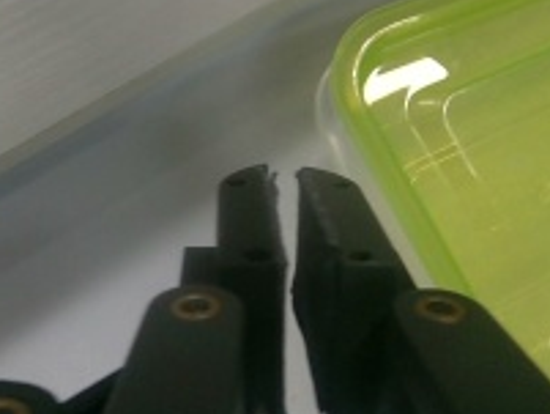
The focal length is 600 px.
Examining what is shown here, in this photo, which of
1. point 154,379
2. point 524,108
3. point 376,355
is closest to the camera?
point 154,379

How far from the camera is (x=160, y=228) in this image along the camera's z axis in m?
0.17

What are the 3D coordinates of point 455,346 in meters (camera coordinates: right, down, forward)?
(0.021, 0.016, 0.068)

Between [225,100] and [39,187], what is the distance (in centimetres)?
6.3

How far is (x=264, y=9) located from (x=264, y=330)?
131mm

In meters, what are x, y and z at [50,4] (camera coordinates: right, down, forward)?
(-0.066, -0.059, 0.173)

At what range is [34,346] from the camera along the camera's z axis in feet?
0.51

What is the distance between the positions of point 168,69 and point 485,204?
103mm

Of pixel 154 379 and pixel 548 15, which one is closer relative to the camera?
pixel 154 379

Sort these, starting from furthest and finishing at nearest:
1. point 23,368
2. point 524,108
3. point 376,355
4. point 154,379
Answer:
point 524,108
point 23,368
point 376,355
point 154,379

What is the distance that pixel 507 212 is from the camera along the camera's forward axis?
181 mm

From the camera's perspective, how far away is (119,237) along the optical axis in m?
0.17

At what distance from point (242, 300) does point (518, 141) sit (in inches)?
4.95

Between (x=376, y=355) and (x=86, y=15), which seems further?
(x=86, y=15)

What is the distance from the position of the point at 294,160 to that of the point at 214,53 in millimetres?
43

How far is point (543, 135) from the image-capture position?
178 millimetres

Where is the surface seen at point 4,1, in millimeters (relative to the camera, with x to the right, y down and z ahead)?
(-79, -60, 171)

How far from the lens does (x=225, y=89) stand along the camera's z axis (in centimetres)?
19.0

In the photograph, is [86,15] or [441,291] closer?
[441,291]

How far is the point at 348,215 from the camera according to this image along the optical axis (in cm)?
9.4

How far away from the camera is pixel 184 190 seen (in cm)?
17.7

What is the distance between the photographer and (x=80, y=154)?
17.5cm

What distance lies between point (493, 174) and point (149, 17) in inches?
4.40
